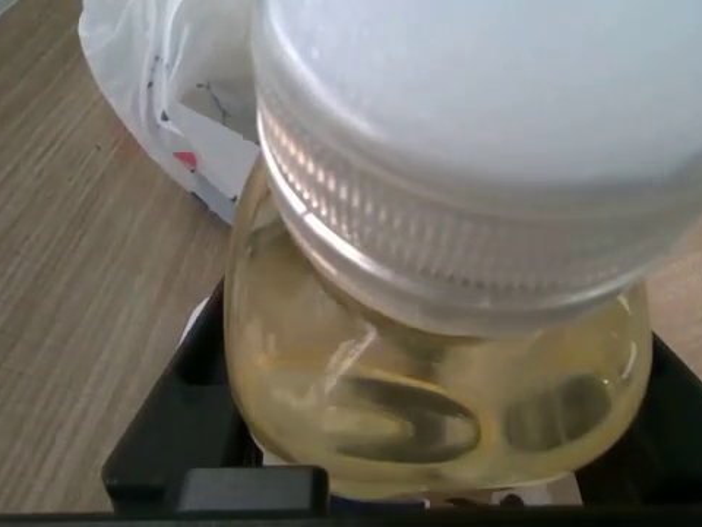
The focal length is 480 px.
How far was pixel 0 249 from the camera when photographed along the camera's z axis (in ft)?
0.663

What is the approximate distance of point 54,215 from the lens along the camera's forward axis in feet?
0.730

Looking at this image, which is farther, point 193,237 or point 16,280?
point 193,237

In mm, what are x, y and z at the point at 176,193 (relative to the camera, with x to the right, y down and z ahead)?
(-98, -39, 268)

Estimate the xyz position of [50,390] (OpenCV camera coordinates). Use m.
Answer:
(-0.119, 0.050, 0.190)

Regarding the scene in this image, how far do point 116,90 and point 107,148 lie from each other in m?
0.031

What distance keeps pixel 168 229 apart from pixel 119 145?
0.180 feet

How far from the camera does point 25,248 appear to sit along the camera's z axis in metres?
0.209

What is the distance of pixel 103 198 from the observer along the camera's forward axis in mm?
241

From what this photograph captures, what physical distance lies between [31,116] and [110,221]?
6.6 centimetres

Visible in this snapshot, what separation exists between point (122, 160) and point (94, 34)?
0.064 metres

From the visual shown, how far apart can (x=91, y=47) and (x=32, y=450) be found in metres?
0.194

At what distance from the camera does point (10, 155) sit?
223 mm

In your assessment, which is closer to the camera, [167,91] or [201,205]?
[167,91]

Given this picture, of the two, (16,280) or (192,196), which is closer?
(16,280)

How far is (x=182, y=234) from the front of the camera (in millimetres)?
259

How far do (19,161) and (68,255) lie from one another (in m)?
0.052

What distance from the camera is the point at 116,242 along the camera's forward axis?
0.770 ft

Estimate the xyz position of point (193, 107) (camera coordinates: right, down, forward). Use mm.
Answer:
(-72, -71, 218)

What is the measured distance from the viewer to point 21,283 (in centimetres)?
20.1

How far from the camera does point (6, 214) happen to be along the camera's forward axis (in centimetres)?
21.0
